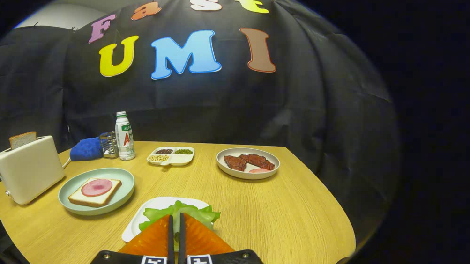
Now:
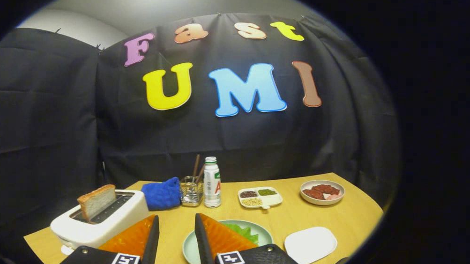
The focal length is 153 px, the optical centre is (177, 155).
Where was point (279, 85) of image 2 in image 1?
[217, 49]
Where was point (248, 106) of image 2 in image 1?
[180, 69]
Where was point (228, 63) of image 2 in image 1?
[171, 33]
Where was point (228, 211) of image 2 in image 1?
[133, 165]
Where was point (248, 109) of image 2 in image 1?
[180, 71]
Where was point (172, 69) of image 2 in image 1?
[122, 42]
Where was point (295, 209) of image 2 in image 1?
[201, 173]
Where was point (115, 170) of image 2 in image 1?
[75, 132]
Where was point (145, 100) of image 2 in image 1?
[98, 70]
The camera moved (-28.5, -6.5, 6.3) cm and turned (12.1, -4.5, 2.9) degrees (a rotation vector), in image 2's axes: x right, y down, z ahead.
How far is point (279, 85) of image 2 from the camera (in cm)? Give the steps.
Match in image 1: (217, 49)
Lens distortion: too large to triangulate
Estimated depth ≈ 55.5 cm
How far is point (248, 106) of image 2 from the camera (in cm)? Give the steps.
Match in image 1: (180, 69)
Lens distortion: too large to triangulate
Estimated depth ≈ 64.0 cm
